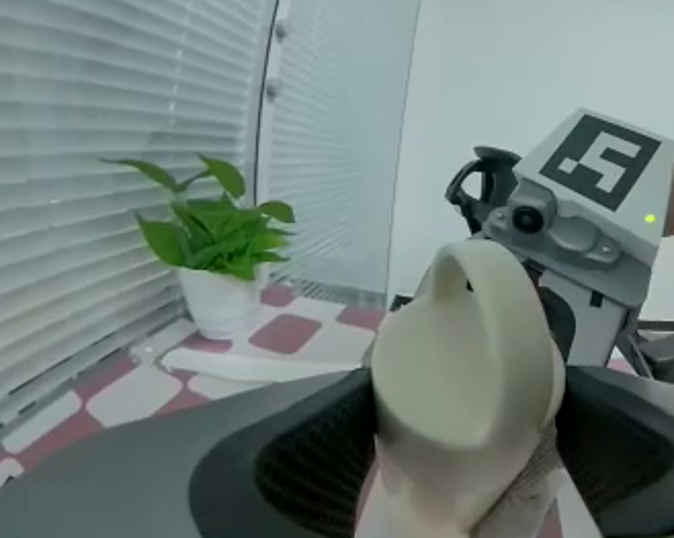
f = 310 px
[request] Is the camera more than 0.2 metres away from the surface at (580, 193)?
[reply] no
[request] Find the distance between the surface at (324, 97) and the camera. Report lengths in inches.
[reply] approx. 28.8 inches
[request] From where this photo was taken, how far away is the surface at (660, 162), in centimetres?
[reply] approx. 8.5 centimetres
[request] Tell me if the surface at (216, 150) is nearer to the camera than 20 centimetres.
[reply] no
